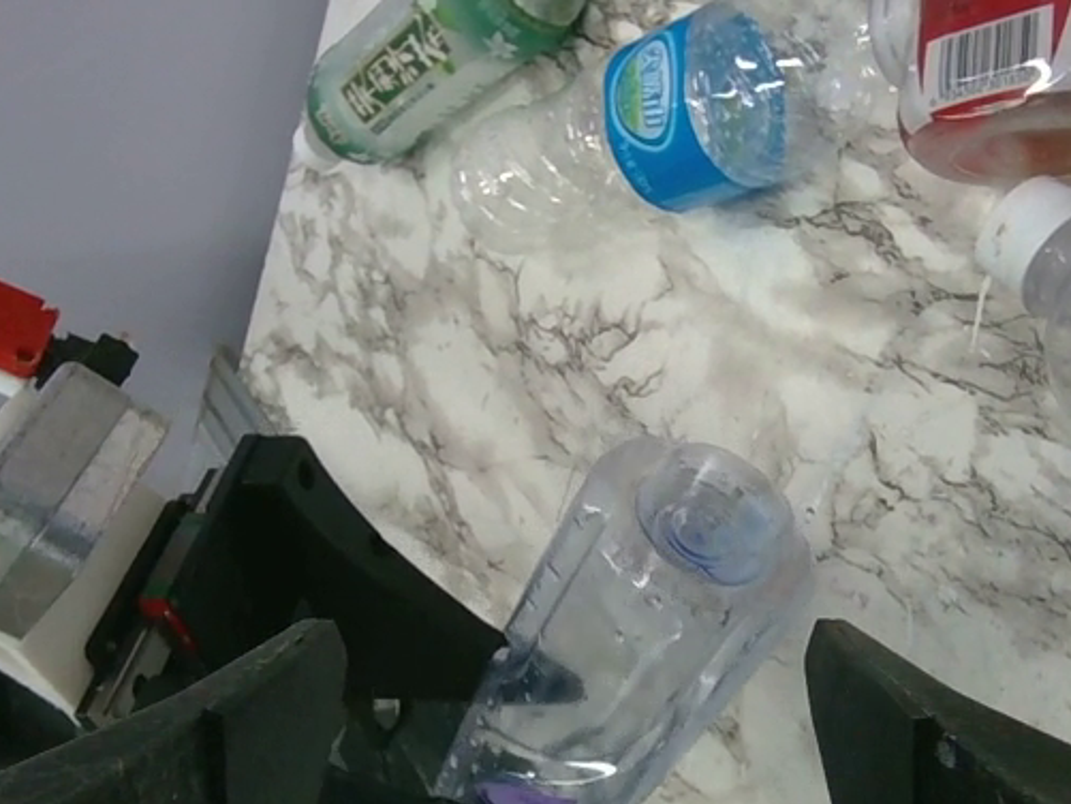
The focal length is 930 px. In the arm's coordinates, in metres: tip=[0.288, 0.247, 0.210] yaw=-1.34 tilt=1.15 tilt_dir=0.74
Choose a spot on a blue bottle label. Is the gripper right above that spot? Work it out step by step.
Blue bottle label: at (676, 180)
Where the gripper would land: (1056, 599)
Error right in the image ≈ -0.113 m
Error up in the image ≈ 0.152 m
Image right, in the arm's axes = (cos(yaw), sin(yaw)) = (cos(-1.34), sin(-1.34)) = (0.229, -0.973)
Image up, in the arm's axes = (-sin(yaw), cos(yaw)) = (0.973, 0.229)
Move = error right × image right + error up × image up = -0.113 × (0.229, -0.973) + 0.152 × (0.973, 0.229) = (0.122, 0.145) m
Goal = tip + move = (0.288, 0.247) + (0.122, 0.145) = (0.410, 0.392) m
Distance to move = √(0.122² + 0.145²) = 0.189 m
Lined up (within 0.02 m)? 0.189 ≥ 0.02, so no
